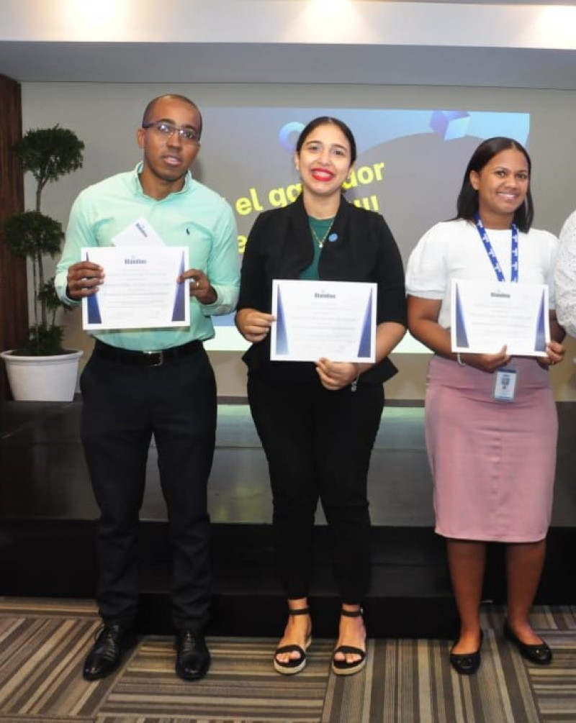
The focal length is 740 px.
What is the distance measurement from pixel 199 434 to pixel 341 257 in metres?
0.63

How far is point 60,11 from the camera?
4711 millimetres

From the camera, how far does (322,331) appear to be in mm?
1935

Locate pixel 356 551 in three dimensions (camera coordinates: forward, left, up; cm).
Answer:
(213, -20, -54)

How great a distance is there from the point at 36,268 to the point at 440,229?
4.66m

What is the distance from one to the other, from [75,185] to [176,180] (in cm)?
413

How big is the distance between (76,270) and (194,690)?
122 cm

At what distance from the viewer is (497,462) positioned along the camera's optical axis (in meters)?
2.13

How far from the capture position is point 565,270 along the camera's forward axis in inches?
66.4

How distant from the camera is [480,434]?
2.12 m

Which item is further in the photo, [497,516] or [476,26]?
[476,26]

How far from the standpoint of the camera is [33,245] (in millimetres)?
5352

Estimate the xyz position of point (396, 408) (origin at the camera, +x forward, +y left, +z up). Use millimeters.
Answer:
(5398, -786, -345)

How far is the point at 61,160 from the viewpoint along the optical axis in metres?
5.32

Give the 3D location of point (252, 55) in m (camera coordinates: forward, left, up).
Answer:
(4.95, 0.24, 2.04)

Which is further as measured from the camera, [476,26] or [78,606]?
[476,26]

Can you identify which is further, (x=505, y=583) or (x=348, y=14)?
(x=348, y=14)

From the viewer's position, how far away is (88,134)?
18.9 ft

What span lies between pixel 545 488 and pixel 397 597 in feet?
1.95

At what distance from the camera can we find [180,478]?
211 cm

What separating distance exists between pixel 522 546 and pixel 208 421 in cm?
98

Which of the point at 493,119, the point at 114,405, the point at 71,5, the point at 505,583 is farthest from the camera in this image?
the point at 493,119

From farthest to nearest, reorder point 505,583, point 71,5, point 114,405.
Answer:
1. point 71,5
2. point 505,583
3. point 114,405
